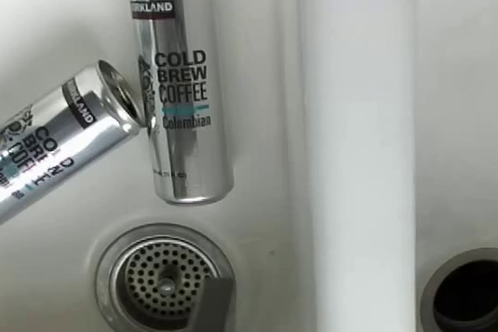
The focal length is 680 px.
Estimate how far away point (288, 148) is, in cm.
54.6
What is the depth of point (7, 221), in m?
0.553
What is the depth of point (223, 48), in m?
0.519
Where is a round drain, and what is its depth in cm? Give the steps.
Pixel: (158, 262)
Opposite edges: (113, 327), (196, 231)
Size in the image = sqrt((196 - 113)^2 + (327 - 231)^2) = 127 px
Physical size: about 10.9 cm
Depth = focal length * physical size / size in the image = 680 * 10.9 / 127 = 58.4 cm
